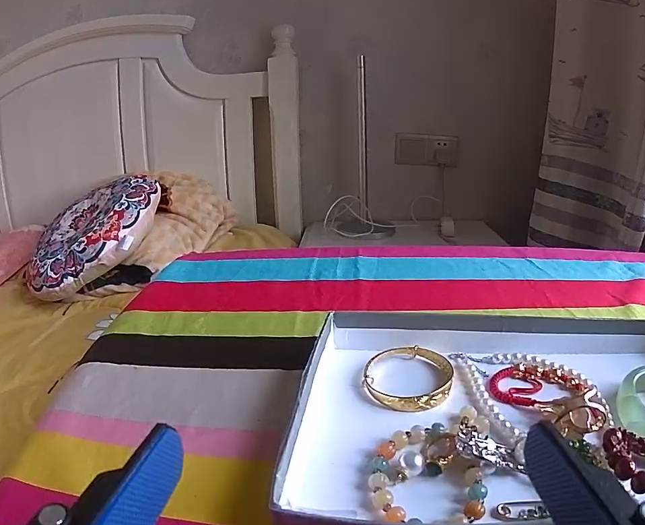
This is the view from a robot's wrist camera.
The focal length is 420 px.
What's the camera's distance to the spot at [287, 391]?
0.257 m

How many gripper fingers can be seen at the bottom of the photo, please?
Two gripper fingers

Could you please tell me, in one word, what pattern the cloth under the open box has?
Striped

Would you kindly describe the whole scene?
In what looks like a bedroom, an open, shallow box with a white interior holds various pieces of jewelry on a colorful cloth, with blue and black gripper fingers in the foreground. Behind it are a bed with a white headboard, yellow bedding and cushions, and a white bedside surface with a metal pole and a white cable. A wall socket and a patterned curtain are also visible in the background.

